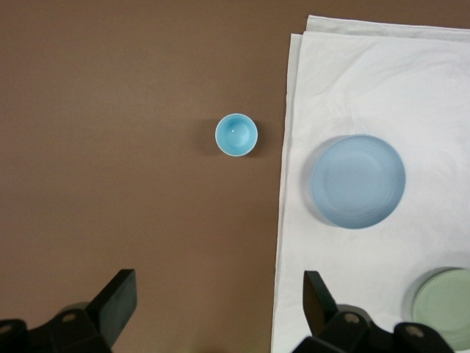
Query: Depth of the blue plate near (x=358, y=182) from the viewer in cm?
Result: 59.5
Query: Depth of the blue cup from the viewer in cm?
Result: 58.4
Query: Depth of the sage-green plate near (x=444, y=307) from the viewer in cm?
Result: 64.7
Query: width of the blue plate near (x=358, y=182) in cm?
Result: 21.4
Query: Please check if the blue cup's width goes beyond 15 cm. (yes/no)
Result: No
